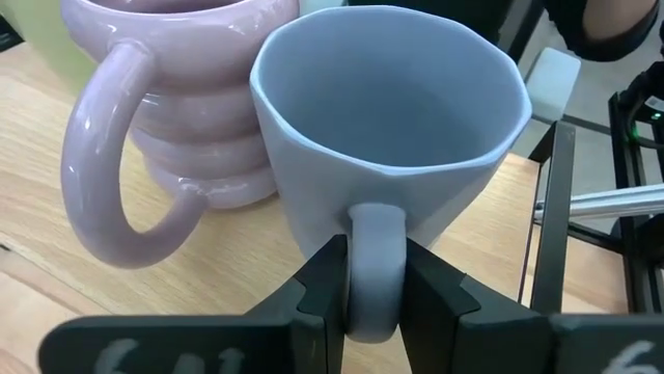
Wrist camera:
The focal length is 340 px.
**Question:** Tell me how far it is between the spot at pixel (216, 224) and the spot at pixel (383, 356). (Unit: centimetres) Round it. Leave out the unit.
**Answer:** 10

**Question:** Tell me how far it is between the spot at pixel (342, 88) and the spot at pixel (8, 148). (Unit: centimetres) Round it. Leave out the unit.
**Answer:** 21

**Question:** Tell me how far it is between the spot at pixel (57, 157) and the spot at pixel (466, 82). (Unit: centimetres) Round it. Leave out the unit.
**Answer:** 23

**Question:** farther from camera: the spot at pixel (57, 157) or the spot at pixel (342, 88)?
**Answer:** spot at pixel (57, 157)

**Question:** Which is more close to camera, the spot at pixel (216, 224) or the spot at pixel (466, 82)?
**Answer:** spot at pixel (466, 82)

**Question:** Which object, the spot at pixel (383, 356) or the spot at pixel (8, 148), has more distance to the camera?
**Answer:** spot at pixel (8, 148)

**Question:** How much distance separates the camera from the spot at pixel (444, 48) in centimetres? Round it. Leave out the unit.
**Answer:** 12

